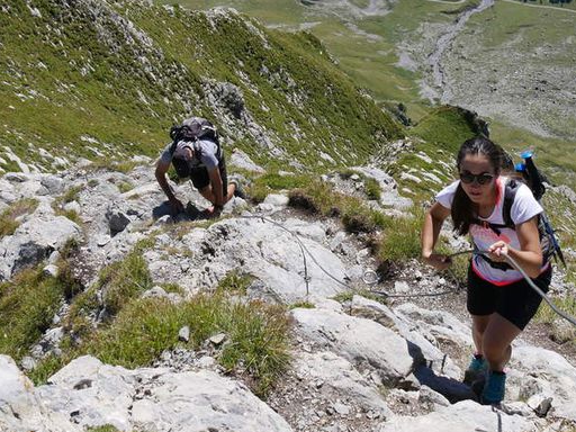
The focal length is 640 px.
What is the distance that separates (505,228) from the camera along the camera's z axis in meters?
8.61

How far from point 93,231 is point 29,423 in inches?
416

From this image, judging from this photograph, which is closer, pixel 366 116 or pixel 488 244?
pixel 488 244

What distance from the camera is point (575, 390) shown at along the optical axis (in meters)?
10.9

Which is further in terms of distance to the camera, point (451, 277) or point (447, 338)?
point (451, 277)

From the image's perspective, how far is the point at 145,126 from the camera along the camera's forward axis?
165 ft

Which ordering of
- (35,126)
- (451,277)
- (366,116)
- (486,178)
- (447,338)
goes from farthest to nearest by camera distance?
(366,116) > (35,126) > (451,277) > (447,338) > (486,178)

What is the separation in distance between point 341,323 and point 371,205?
9339mm

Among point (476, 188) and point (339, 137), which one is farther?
point (339, 137)

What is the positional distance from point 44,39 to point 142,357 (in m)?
47.0

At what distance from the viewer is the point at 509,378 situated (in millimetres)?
11091

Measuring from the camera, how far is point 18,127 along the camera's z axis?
3693 centimetres

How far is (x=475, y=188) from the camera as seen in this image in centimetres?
823

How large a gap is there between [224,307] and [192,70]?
53354mm

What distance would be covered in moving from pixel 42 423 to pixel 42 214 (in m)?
10.9

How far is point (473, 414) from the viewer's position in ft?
28.9

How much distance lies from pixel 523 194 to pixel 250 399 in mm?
4684

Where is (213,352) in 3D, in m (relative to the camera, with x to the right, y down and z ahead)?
(-1.11, 2.07, 10.32)

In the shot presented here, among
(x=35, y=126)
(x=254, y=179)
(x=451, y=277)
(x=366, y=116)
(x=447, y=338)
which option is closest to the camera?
(x=447, y=338)

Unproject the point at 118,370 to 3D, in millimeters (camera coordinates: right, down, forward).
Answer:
(-2458, 2243, 10100)

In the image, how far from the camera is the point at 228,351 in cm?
1016

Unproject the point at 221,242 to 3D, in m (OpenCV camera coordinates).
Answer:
(-1.48, 0.56, 14.98)

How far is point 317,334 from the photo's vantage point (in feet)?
35.7
